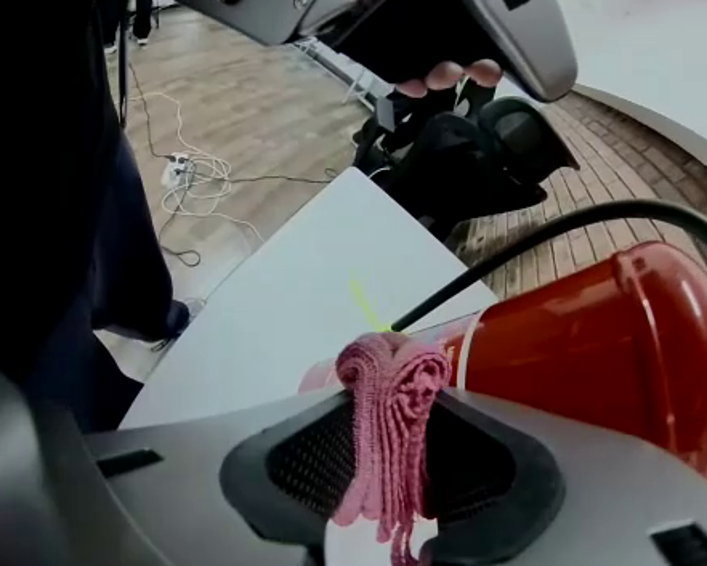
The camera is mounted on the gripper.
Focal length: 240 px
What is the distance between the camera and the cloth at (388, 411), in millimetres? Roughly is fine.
It's 85 mm away.
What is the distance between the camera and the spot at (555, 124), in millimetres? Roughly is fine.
It's 1010 mm away.
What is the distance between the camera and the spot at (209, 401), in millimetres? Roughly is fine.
It's 289 mm away.
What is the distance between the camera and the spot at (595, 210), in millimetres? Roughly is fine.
It's 118 mm away.
